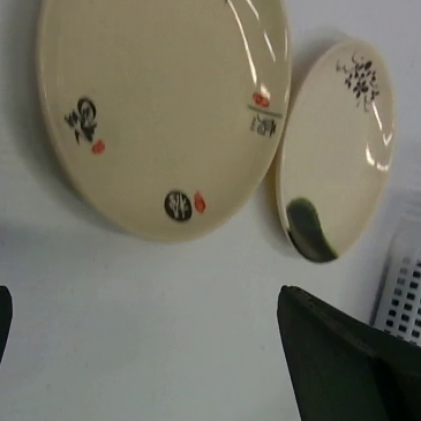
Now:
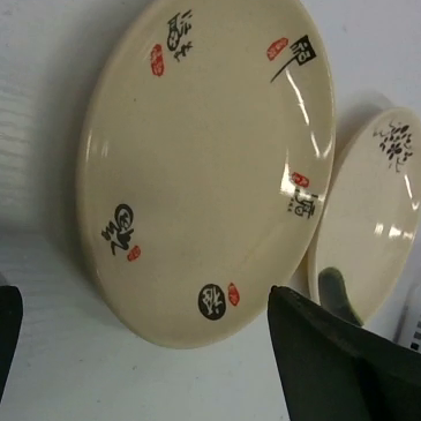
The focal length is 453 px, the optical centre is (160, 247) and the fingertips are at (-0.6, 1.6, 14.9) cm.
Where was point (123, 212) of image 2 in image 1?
[86, 106]
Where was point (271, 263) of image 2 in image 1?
[235, 178]
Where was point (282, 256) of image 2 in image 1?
[245, 172]
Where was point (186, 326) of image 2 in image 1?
[153, 224]
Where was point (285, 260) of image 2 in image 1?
[249, 175]
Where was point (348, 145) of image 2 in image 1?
[308, 72]
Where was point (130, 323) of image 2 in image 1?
[99, 210]
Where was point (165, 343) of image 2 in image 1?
[134, 233]
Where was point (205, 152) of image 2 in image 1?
[163, 60]
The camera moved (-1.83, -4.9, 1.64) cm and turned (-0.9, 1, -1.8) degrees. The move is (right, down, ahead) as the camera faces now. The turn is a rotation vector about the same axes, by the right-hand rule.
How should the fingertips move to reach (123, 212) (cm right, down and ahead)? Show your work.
Match in image 1: (86, 106)
Lens distortion: small
Corrected for the turn = (86, 106) rotated by (0.9, -1, 1.8) degrees = (82, 95)
Shift in y = 95 - 212 = -117 px
Pixels from centre = 95 - 247 = -152 px
Depth = (focal length * move down - pixels from centre * move ahead) / shift = (453 * (-4.9) - (-152) * 1.64) / (-117) = (-2219.7 - (-249.28)) / (-117) = -1970.42 / (-117) = 16.8 cm
Right of the camera = (x - centre x) * depth / focal length = (123 - 160) * 16.8 / 453 = -1.4 cm
Down from the camera = (y - centre y) * depth / focal length = (212 - 247) * 16.8 / 453 = -1.3 cm
Offset = (right, down, depth) - fingertips = (-1.4, -1.3, 16.8) - (-0.6, 1.6, 14.9) = (-0.8, -2.9, 1.9) cm
Between the fingers? no
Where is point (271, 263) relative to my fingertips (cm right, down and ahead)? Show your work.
Match in image 1: (235, 178)
Lens distortion: small
Corrected for the turn = (235, 178) rotated by (0.9, -1, 1.8) degrees = (229, 173)
Shift in y = 173 - 263 = -90 px
Pixels from centre = 173 - 247 = -74 px
Depth = (focal length * move down - pixels from centre * move ahead) / shift = (453 * (-4.9) - (-74) * 1.64) / (-90) = (-2219.7 - (-121.36)) / (-90) = -2098.34 / (-90) = 23.3 cm
Right of the camera = (x - centre x) * depth / focal length = (271 - 160) * 23.3 / 453 = 5.7 cm
Down from the camera = (y - centre y) * depth / focal length = (263 - 247) * 23.3 / 453 = 0.8 cm
Offset = (right, down, depth) - fingertips = (5.7, 0.8, 23.3) - (-0.6, 1.6, 14.9) = (6.3, -0.8, 8.4) cm
Between the fingers? no
